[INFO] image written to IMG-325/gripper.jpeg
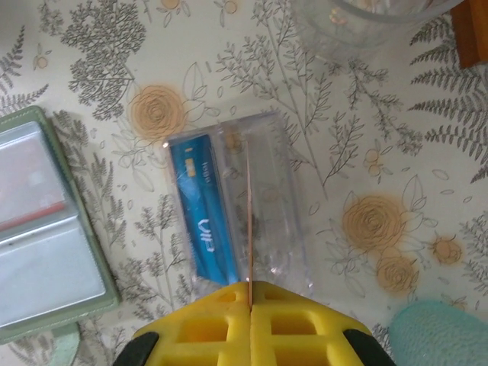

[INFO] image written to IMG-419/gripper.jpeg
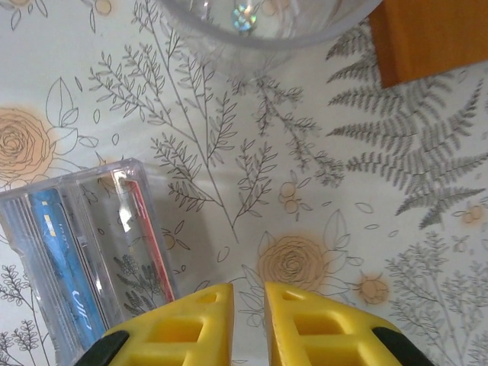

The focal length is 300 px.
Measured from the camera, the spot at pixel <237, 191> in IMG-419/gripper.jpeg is 17.5 centimetres away.
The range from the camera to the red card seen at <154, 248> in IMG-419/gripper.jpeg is 17.4 centimetres.
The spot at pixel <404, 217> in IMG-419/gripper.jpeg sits 18.7 centimetres from the camera.
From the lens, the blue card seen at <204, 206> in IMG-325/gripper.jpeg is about 18.2 centimetres away.
